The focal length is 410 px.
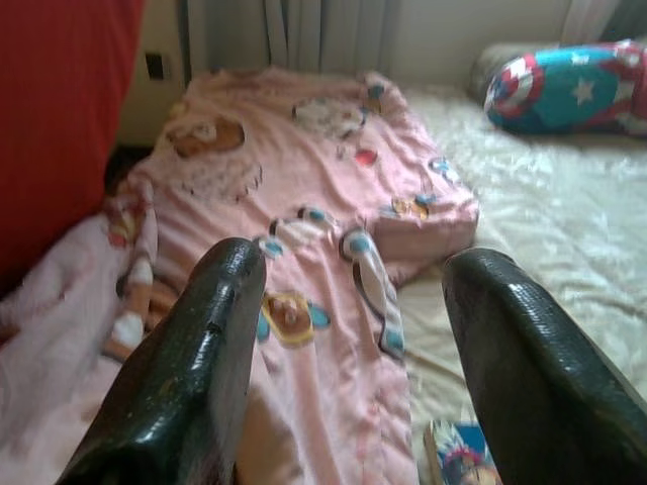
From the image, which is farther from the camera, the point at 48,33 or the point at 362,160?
the point at 362,160

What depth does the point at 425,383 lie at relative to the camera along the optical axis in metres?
0.50

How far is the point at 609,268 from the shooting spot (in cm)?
72.9

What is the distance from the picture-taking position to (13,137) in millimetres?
399

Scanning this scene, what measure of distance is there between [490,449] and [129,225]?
2.126ft

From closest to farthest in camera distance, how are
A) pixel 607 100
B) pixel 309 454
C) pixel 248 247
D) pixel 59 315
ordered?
pixel 248 247, pixel 309 454, pixel 59 315, pixel 607 100

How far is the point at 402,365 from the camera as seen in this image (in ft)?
1.66

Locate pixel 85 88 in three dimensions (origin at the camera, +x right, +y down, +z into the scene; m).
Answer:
(-0.286, -0.190, 0.485)

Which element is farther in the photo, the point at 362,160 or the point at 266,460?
the point at 362,160

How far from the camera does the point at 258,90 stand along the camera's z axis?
1.14m

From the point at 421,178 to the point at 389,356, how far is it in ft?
1.57

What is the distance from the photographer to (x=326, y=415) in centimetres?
41.3

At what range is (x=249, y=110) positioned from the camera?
1.03 meters

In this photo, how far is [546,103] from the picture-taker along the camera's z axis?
1120 millimetres

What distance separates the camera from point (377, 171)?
87.1 cm

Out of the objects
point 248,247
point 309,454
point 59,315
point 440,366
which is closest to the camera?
point 248,247

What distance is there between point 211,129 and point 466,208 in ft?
1.89

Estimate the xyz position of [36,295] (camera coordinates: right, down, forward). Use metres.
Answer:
(-0.309, 0.053, 0.438)

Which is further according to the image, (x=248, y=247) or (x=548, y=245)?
(x=548, y=245)

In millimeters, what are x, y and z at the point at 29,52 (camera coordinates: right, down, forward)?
(-274, -182, 378)

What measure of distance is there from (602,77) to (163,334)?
140.1cm

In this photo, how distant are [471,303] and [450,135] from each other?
112.3cm

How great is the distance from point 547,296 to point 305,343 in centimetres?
39.9
